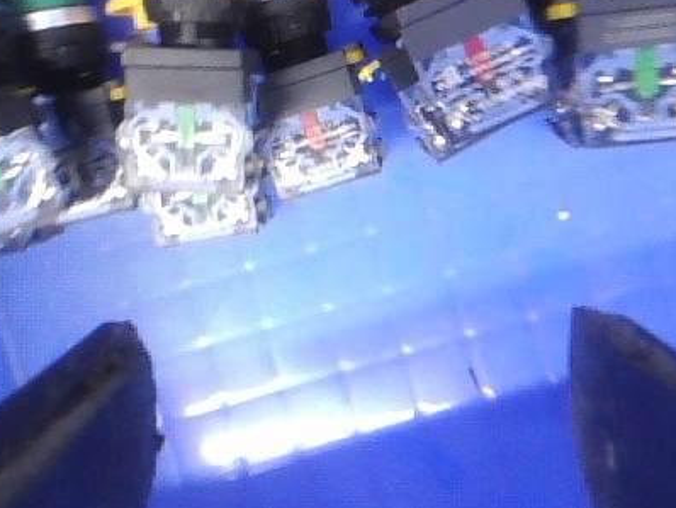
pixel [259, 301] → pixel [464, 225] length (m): 0.07
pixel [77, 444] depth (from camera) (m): 0.09
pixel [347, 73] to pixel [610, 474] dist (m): 0.16
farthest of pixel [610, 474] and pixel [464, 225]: pixel [464, 225]
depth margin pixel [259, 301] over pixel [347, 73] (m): 0.05
